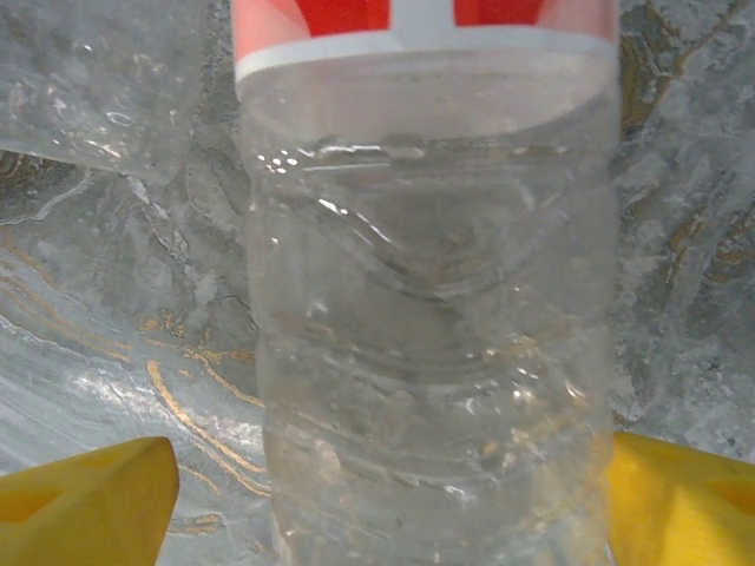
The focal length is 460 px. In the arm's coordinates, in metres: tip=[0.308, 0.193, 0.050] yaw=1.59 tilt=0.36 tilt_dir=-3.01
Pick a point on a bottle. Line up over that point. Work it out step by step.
Bottle: pixel (407, 327)
Going straight down, the gripper lands at: (388, 403)
Error right in the picture ≈ 0.005 m
Error up in the picture ≈ 0.021 m
Picture right, in the arm's axes = (cos(yaw), sin(yaw)) = (cos(1.59), sin(1.59)) = (-0.019, 1.000)
Picture up, in the arm's axes = (-sin(yaw), cos(yaw)) = (-1.000, -0.019)
Move = error right · picture right + error up · picture up = 0.005 · (-0.019, 1.000) + 0.021 · (-1.000, -0.019) = (-0.021, 0.005) m
Target = tip + move = (0.308, 0.193) + (-0.021, 0.005) = (0.287, 0.198) m
Length of the move = √((-0.021)² + 0.005²) = 0.022 m
Lined up already (within 0.02 m)? 0.022 ≥ 0.02, so no
